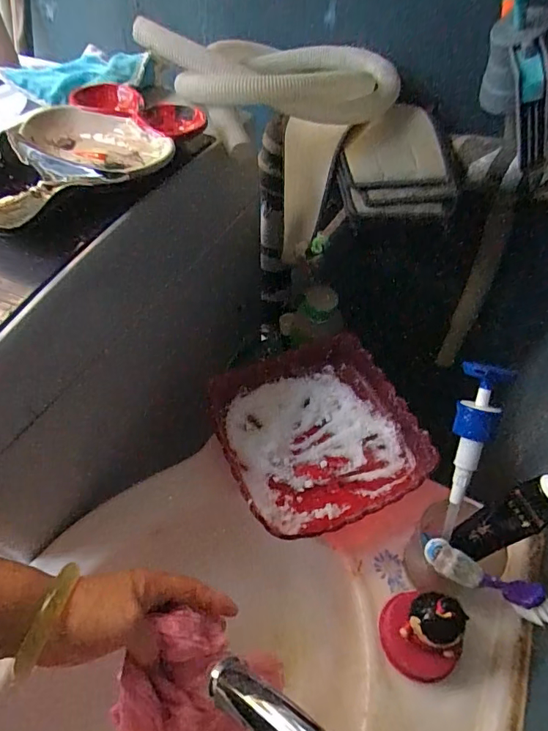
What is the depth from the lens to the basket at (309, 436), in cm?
50.7
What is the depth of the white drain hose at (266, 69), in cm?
57.1
